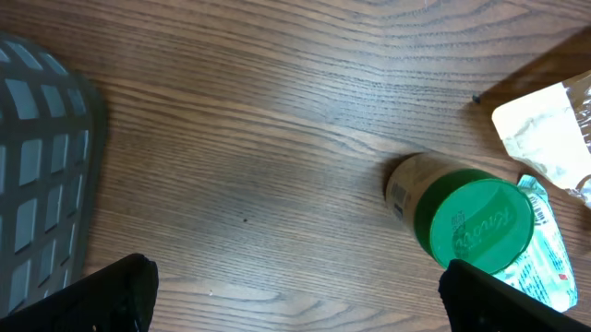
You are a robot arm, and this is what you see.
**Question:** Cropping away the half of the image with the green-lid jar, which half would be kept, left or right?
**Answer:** Left

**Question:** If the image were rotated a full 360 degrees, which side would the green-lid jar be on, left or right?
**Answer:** Right

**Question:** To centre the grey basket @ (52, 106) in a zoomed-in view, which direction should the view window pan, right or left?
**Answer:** Left

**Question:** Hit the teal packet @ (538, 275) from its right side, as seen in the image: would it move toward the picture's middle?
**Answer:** Yes

